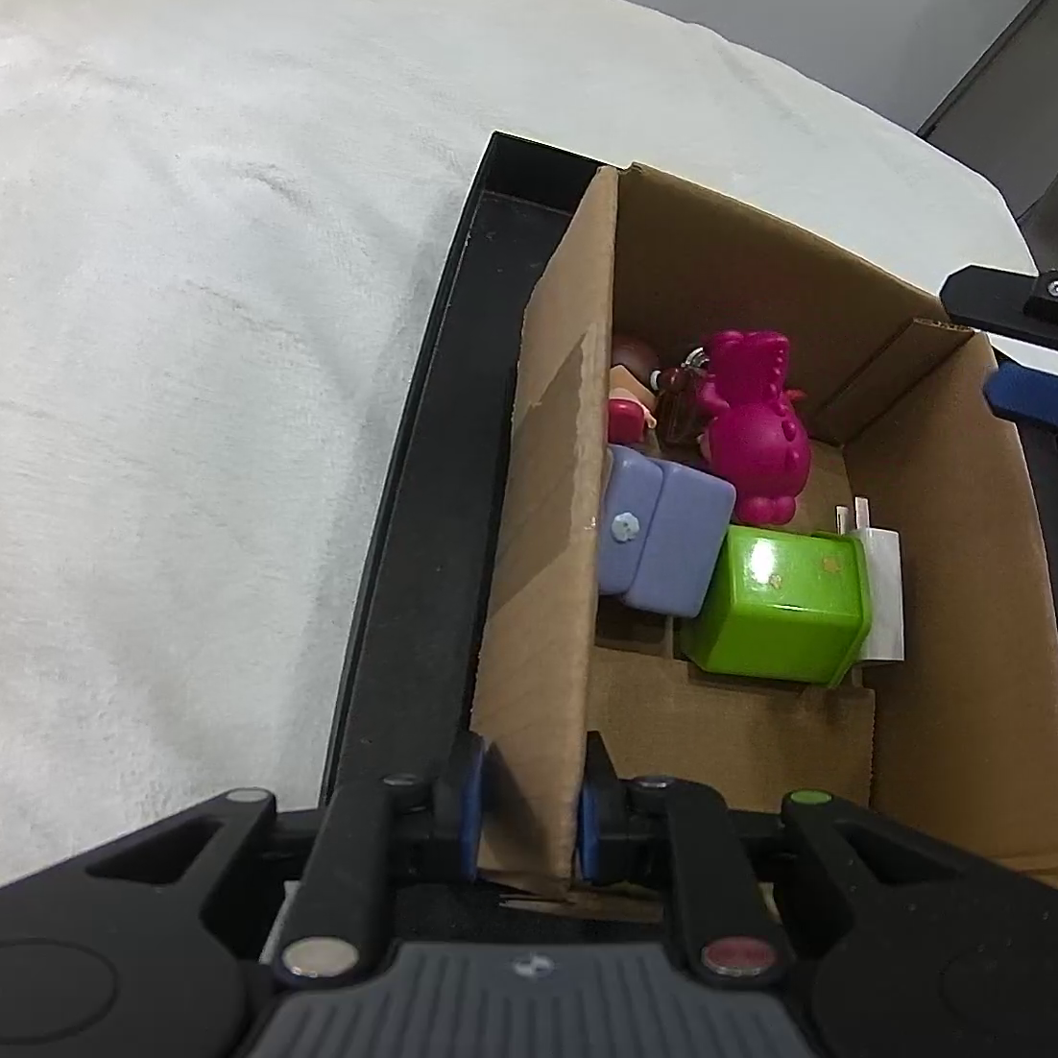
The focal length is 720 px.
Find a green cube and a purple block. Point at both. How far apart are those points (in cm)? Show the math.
Green cube: at (785, 606), depth ≈ 18.6 cm
Purple block: at (636, 475), depth ≈ 17.6 cm
Gap in the image plane ≈ 5.4 cm
Depth gap = 18.6 - 17.6 = 1.0 cm
Total distance = √(gap in the image plane² + depth gap²) = √(5.4² + 1.0²) = 5.5 cm
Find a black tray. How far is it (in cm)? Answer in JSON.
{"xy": [406, 684], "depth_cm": 19.3}
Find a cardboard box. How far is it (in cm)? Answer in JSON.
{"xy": [950, 740], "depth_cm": 18.3}
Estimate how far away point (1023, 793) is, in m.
0.15
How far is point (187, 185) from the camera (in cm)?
23.6
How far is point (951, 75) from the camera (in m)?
1.01
